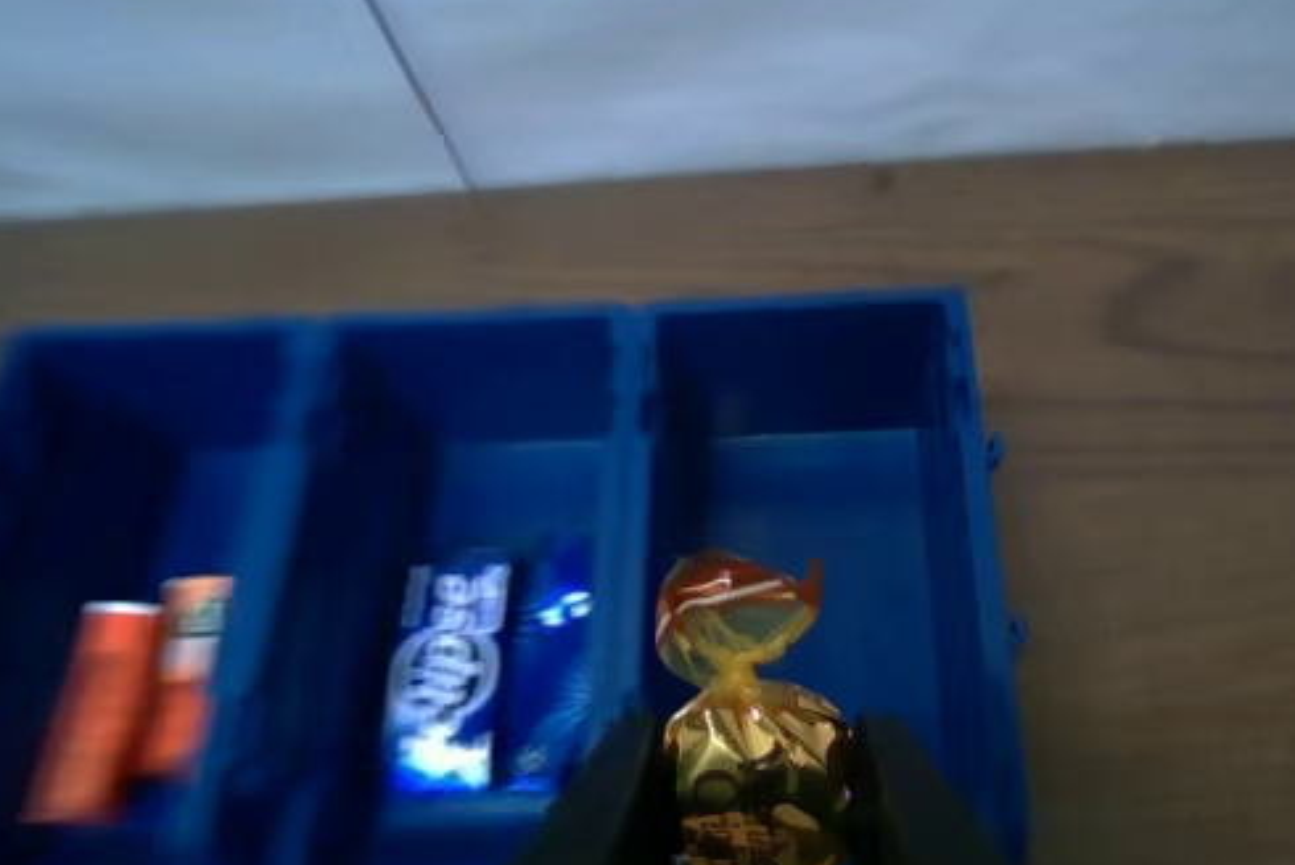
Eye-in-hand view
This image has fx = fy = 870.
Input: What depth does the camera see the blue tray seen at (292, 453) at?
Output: 244 mm.
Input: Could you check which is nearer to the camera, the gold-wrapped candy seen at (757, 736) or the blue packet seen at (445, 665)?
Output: The gold-wrapped candy.
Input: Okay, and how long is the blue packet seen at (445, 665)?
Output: 73 mm.
